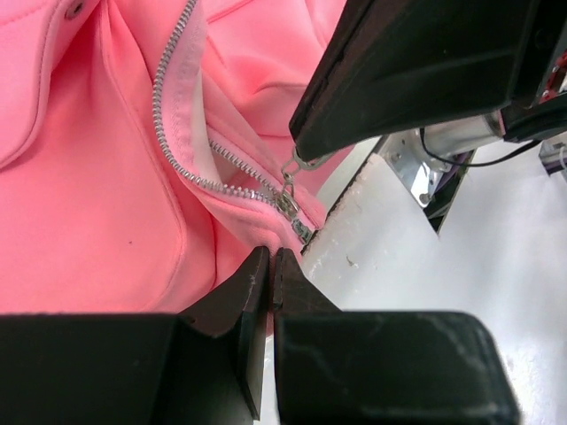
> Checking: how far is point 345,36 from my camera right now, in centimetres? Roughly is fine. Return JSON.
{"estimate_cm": 13}
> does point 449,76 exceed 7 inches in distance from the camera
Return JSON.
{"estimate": false}
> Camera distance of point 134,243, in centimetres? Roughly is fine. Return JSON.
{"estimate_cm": 19}
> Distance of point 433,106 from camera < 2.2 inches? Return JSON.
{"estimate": false}
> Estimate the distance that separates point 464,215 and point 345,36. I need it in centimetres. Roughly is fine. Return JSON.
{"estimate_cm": 39}
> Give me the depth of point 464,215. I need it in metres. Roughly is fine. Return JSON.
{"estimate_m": 0.45}
